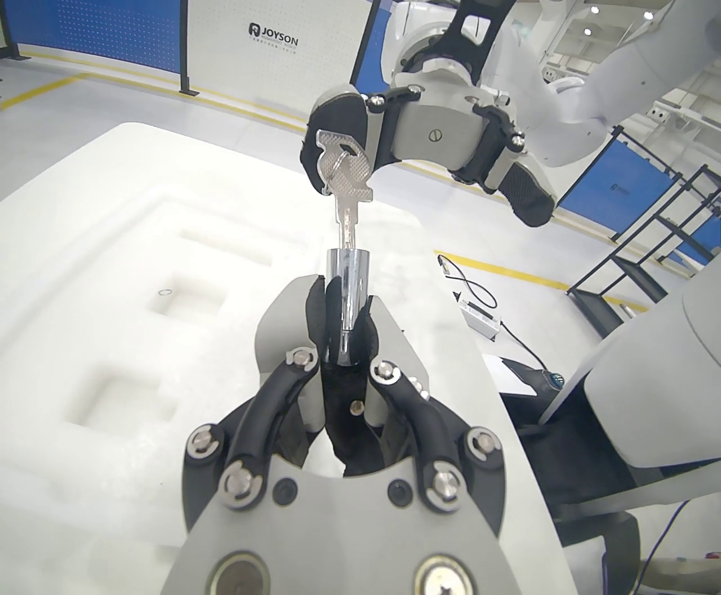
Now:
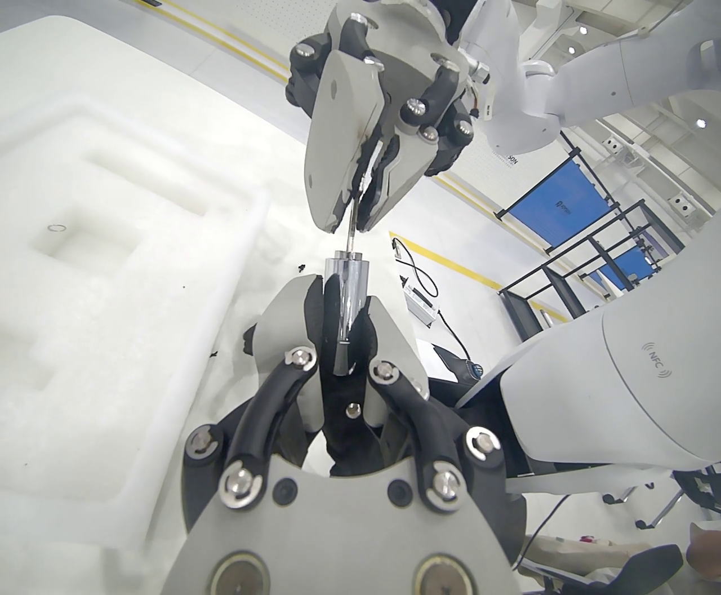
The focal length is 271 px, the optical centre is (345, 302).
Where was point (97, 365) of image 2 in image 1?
[208, 397]
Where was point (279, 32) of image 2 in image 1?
[300, 94]
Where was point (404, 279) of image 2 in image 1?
[457, 294]
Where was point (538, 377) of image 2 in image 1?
[625, 376]
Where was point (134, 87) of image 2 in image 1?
[199, 171]
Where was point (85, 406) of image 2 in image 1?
hidden
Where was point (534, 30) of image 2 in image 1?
[543, 23]
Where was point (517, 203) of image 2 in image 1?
[567, 194]
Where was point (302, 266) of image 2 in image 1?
hidden
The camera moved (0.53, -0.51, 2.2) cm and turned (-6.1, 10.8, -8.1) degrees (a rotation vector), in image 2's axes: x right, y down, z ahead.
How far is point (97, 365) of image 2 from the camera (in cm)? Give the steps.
Match in image 1: (208, 397)
Lens distortion: too large to triangulate
Estimated depth ≈ 14.2 cm
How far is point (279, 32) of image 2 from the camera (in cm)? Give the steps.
Match in image 1: (300, 94)
Lens distortion: too large to triangulate
Estimated depth ≈ 224.6 cm
